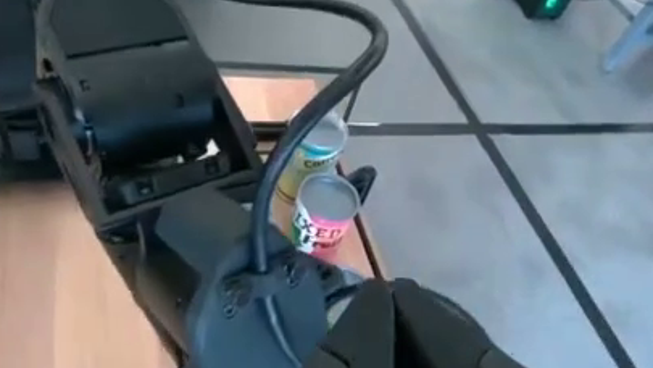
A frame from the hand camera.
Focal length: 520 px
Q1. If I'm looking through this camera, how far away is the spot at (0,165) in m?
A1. The spot at (0,165) sits about 0.59 m away.

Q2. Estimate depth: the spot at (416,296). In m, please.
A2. Roughly 0.09 m from the viewpoint.

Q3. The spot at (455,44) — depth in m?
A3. I'd estimate 2.99 m.

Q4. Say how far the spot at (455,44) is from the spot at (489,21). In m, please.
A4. approx 0.46 m

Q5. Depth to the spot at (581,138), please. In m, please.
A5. Maybe 2.66 m.

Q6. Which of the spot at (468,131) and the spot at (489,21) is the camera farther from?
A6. The spot at (489,21) is further away.

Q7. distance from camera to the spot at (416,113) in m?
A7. Estimated at 2.44 m.

